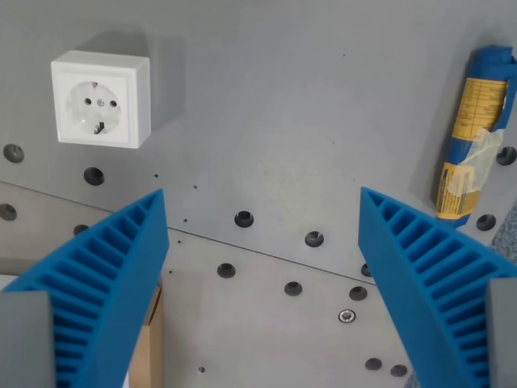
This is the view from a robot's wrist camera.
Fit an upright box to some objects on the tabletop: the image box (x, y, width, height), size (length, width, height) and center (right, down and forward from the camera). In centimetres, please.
1. white power socket: [51, 51, 100, 97]; [6.3, 6.2, 5.1]; [-11.8, -7.6, 38.4] cm

